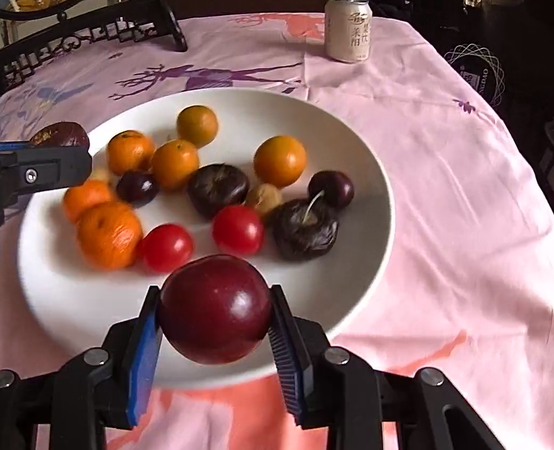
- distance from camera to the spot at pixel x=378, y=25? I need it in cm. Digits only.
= 51.0
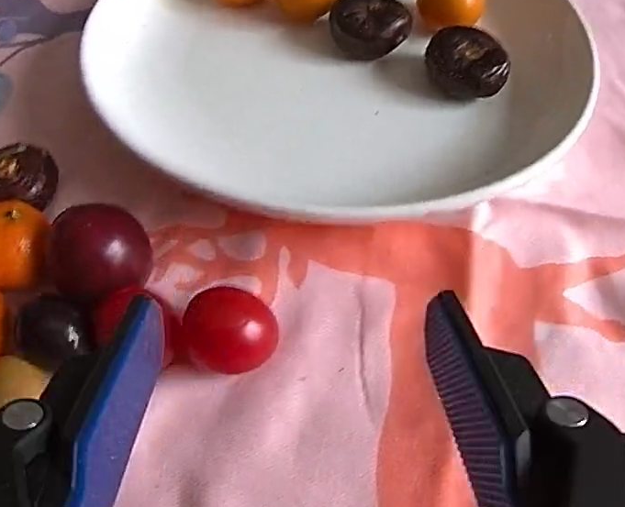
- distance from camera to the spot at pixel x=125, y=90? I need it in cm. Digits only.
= 24.1
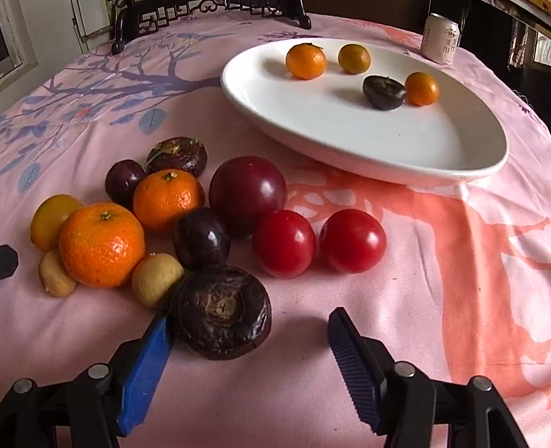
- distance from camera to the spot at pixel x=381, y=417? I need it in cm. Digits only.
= 5.6
